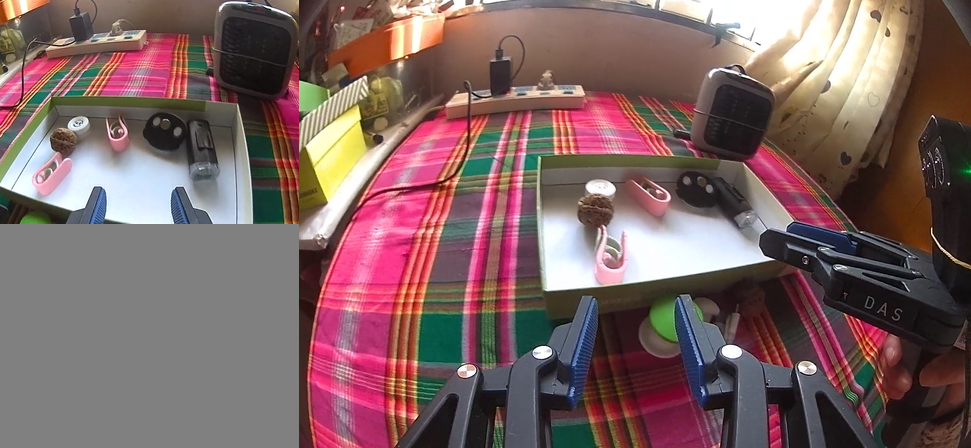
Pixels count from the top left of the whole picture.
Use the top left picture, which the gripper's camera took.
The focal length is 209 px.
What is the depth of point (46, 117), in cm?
26.0
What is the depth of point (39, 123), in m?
0.248
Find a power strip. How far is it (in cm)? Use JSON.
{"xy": [97, 44], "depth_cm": 43.2}
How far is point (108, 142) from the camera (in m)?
0.239
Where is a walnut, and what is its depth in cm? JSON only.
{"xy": [63, 141], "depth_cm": 21.8}
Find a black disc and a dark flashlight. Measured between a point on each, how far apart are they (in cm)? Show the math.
Black disc: at (165, 132), depth ≈ 21.7 cm
Dark flashlight: at (201, 150), depth ≈ 18.8 cm
Offset in the image plane ≈ 3.5 cm
Depth offset = 21.7 - 18.8 = 2.9 cm
Distance = sqrt(offset in the image plane^2 + depth offset^2) = sqrt(3.5^2 + 2.9^2) = 4.5 cm
